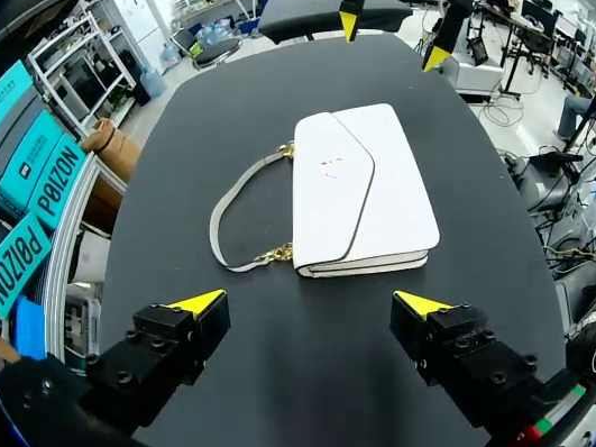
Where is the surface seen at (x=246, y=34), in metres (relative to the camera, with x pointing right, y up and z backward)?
(-0.912, 3.128, -2.965)

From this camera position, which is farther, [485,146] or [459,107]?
[459,107]

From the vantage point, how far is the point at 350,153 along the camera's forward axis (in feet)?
0.790

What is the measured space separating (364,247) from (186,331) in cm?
15.5

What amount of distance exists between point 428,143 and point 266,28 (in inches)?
35.95

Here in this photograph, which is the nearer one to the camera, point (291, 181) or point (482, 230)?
point (482, 230)

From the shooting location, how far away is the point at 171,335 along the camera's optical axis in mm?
67

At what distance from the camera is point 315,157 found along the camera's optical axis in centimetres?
25.1

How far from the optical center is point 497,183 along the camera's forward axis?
238mm

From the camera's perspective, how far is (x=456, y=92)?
328 millimetres

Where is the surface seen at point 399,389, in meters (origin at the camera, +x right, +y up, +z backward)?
(0.096, -0.164, -0.175)

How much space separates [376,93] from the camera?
36.0cm

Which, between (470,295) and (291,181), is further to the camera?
(291,181)

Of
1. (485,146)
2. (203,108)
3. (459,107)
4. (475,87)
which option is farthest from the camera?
(475,87)

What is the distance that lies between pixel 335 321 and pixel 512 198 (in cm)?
28.5

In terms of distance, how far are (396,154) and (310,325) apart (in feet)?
0.650

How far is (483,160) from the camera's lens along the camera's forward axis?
25.8 cm

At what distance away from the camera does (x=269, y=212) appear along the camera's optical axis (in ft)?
0.976

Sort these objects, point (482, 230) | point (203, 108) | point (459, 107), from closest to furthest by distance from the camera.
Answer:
point (482, 230), point (459, 107), point (203, 108)

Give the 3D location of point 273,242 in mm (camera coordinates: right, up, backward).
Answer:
(-29, -22, -278)

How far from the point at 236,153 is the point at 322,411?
14.67 inches

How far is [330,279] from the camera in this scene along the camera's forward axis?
0.801ft

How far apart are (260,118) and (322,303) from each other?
326 millimetres
